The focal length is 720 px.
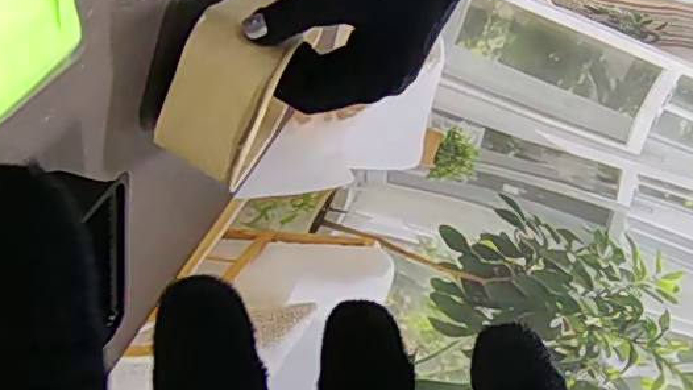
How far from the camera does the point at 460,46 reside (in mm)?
1018

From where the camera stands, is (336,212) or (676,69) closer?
(336,212)

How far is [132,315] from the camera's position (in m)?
0.61

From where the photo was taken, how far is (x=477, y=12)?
39.52 inches

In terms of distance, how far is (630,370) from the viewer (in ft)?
2.18

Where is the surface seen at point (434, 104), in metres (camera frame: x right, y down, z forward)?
(0.118, -0.117, 0.961)

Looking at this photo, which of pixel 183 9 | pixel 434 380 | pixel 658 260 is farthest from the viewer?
pixel 658 260

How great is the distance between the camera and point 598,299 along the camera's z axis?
2.413ft

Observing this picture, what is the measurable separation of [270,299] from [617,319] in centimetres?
35.4

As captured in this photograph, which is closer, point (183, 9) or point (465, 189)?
point (183, 9)

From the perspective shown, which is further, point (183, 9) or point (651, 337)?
point (651, 337)

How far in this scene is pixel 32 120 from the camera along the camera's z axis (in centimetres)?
36.9

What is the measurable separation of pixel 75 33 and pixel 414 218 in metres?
0.51

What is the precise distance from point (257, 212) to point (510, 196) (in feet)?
0.99

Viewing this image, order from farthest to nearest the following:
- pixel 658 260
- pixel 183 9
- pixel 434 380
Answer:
pixel 658 260 > pixel 434 380 > pixel 183 9

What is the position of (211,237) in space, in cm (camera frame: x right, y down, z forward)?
(-13.0, 4.3, 70.9)

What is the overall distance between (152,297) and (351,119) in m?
0.35

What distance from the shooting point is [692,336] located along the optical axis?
0.72m

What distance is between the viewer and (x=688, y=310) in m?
0.75

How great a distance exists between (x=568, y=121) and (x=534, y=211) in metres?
0.22

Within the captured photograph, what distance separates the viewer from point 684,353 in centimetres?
69.7

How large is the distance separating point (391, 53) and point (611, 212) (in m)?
0.53

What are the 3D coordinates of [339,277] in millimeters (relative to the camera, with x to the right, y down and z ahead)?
(-5, 81, 698)
